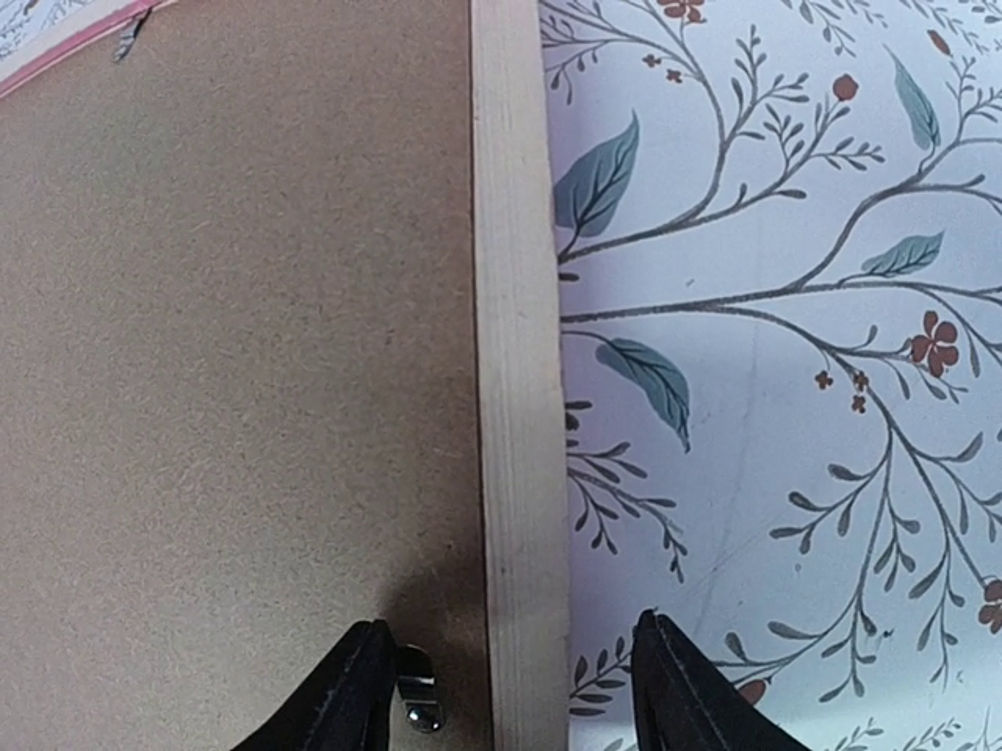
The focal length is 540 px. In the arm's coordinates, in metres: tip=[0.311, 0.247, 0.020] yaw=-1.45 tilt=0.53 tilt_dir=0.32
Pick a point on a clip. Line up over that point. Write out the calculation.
Clip: at (417, 689)
Where the gripper would land: (512, 641)
Offset right in the picture ≈ -0.021 m
Offset up in the picture ≈ -0.014 m
Picture right, in the arm's axes = (cos(yaw), sin(yaw)) = (cos(-1.45), sin(-1.45)) = (0.121, -0.993)
Picture up, in the arm's axes = (-sin(yaw), cos(yaw)) = (0.993, 0.121)
Move = offset right · picture right + offset up · picture up = -0.021 · (0.121, -0.993) + (-0.014) · (0.993, 0.121) = (-0.016, 0.019) m
Goal = tip + move = (0.311, 0.247) + (-0.016, 0.019) = (0.295, 0.266) m
Length of the move = √((-0.016)² + 0.019²) = 0.025 m
Lined up already (within 0.02 m)? 0.025 ≥ 0.02, so no
